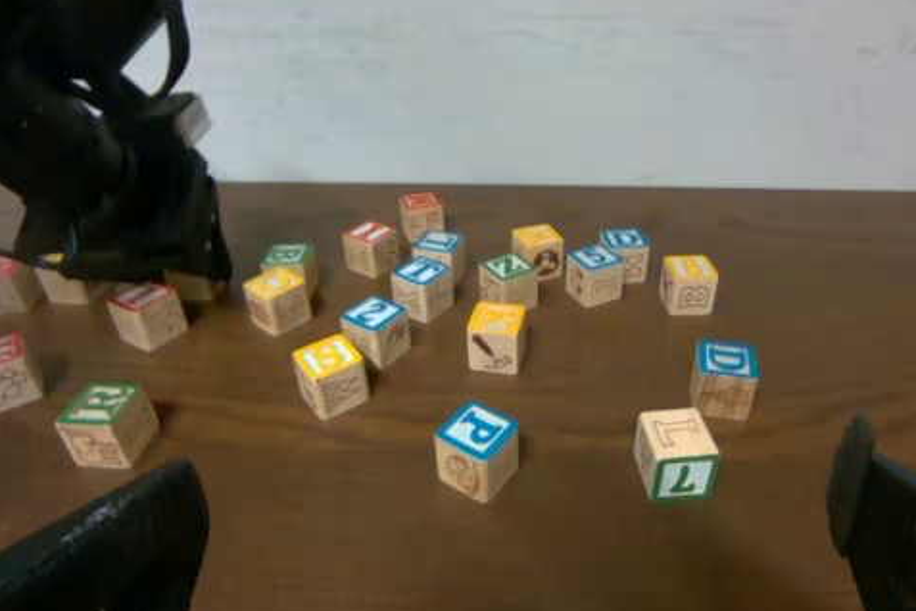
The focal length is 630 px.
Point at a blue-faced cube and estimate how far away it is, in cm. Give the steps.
Position in the image: (477, 437)
Edges: (457, 490), (496, 411)
Span in pixels = sqrt((496 - 457)**2 + (490 - 411)**2) = 88 px
Physical span ~ 4.2 cm
Depth = focal length * physical span / span in pixels = 630 * 4.2 / 88 = 30.1 cm
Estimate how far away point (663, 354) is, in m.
0.388
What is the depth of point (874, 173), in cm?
59.9
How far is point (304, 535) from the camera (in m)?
0.279
